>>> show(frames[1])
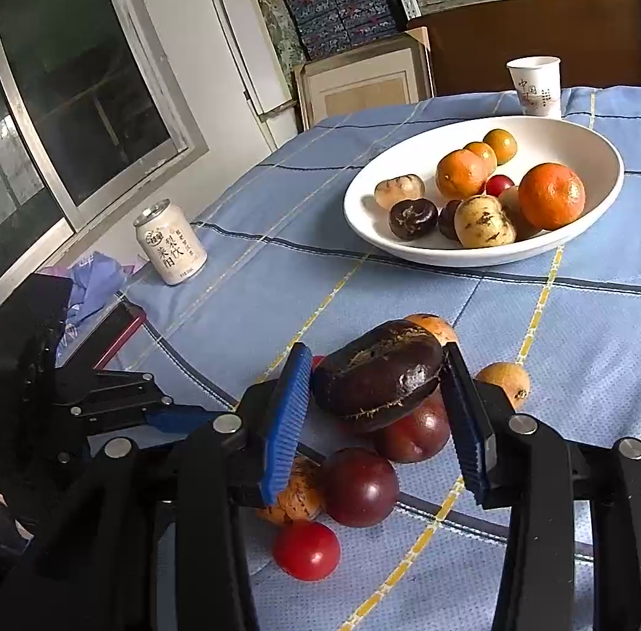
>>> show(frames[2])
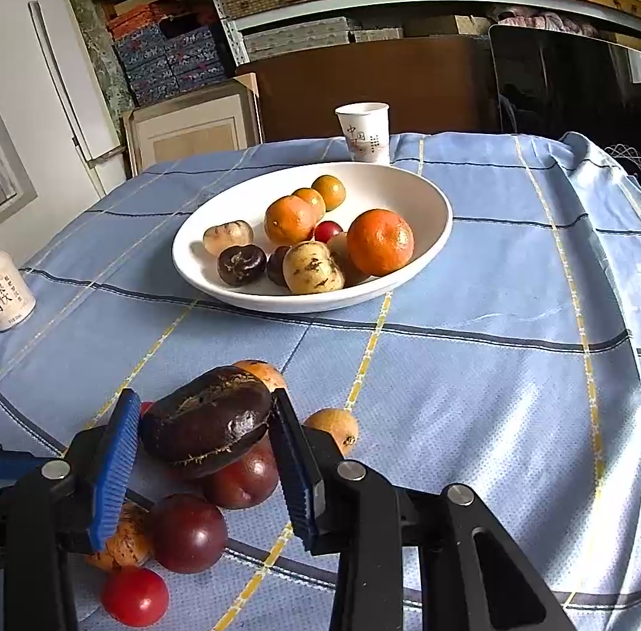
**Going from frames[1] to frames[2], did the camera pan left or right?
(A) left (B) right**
B

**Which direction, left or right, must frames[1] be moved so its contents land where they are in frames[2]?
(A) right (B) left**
B

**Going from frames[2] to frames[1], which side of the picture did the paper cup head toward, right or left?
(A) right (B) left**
A

